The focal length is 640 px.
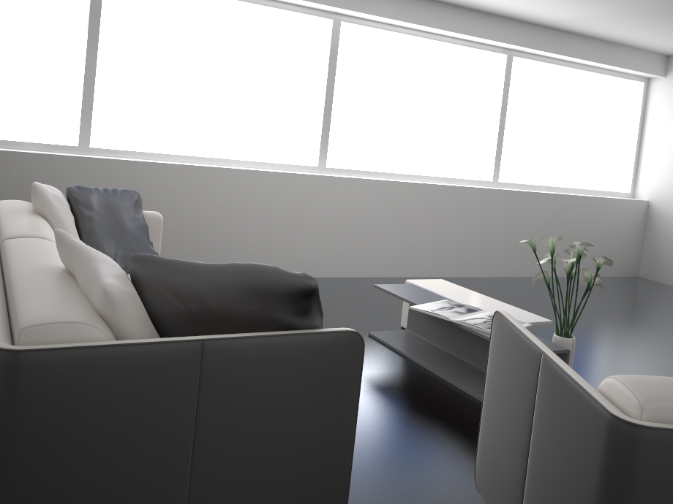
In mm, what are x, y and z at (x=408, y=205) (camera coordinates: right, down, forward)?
(650, -421, 5808)

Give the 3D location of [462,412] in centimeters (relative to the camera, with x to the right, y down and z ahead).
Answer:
(57, 72, 303)

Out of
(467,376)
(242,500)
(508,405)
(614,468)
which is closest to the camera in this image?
(614,468)

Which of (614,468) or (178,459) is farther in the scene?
(178,459)

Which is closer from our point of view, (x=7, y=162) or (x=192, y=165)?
(x=7, y=162)

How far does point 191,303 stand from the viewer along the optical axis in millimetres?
1747

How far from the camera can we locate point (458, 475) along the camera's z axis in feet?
8.07

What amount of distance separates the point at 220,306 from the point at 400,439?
127 centimetres

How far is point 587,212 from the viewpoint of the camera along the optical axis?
684 cm

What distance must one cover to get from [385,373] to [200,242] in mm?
2176

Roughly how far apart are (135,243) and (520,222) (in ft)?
13.8

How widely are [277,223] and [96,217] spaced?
2199mm

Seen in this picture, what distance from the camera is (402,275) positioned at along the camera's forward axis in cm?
593

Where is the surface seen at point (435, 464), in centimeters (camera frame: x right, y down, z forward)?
(37, 79, 252)

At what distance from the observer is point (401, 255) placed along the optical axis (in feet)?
19.3

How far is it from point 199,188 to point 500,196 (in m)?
2.98

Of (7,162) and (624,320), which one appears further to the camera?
(624,320)

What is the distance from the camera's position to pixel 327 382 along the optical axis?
1.76 m

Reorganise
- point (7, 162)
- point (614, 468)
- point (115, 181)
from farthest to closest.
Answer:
point (115, 181) → point (7, 162) → point (614, 468)

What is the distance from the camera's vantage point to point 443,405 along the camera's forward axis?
3081mm

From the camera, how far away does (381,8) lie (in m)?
5.29

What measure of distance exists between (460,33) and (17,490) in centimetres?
526

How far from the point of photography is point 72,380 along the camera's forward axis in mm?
1434
